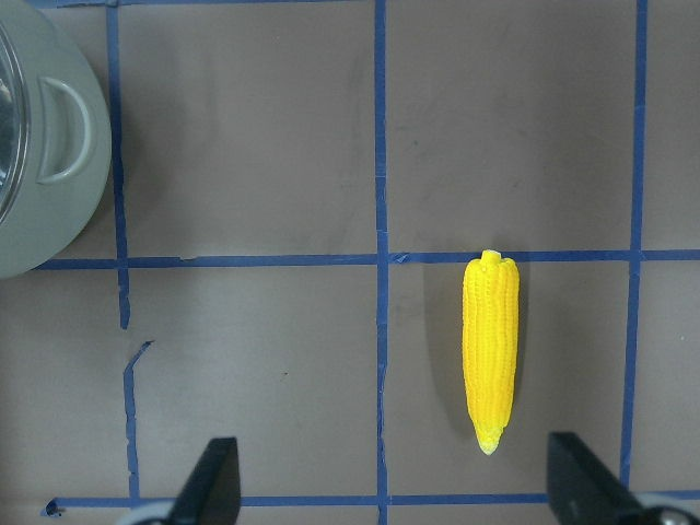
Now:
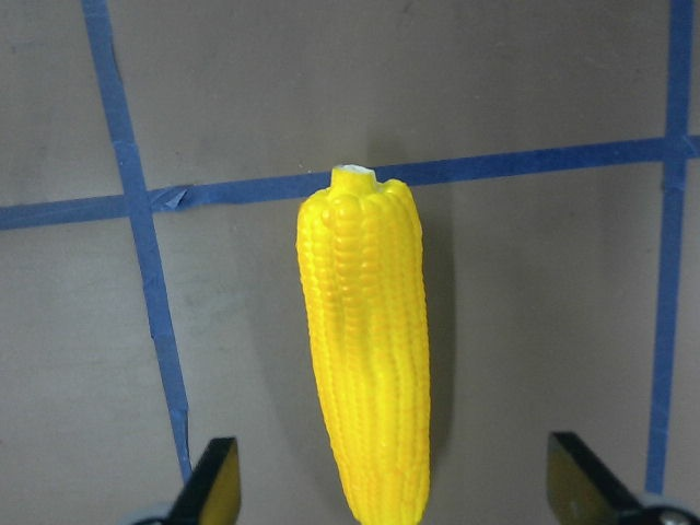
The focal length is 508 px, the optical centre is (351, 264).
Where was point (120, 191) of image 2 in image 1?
[376, 252]
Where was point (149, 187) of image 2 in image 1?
[389, 251]
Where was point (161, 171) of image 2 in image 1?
[396, 245]
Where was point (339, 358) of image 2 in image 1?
[481, 333]
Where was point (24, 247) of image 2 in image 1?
[325, 274]
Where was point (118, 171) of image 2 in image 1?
[377, 243]
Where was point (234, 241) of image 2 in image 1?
[424, 280]
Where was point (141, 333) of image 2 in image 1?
[372, 321]
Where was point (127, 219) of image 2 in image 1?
[376, 265]
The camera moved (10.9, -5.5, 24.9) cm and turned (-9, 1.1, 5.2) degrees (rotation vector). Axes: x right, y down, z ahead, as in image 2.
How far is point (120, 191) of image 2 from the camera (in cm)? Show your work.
In image 1: (376, 252)
Lens distortion: small
Without the rotation = (376, 252) rotated by (9, -1.1, -5.2) degrees = (362, 170)
Disparity in x = 362 - 120 = 242 px
Pixels from centre = 362 - 351 = 11 px
Depth = (focal length × move right - pixels from centre × move ahead) / disparity = (508 × 10.9 - 11 × 24.9) / 242 = (5537.2 - 273.9) / 242 = 5263.3 / 242 = 21.7 cm
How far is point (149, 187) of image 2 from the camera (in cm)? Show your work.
In image 1: (389, 251)
Lens distortion: small
Without the rotation = (389, 251) rotated by (9, -1.1, -5.2) degrees = (375, 167)
Disparity in x = 375 - 149 = 226 px
Pixels from centre = 375 - 351 = 24 px
Depth = (focal length × move right - pixels from centre × move ahead) / disparity = (508 × 10.9 - 24 × 24.9) / 226 = (5537.2 - 597.6) / 226 = 4939.6 / 226 = 21.9 cm
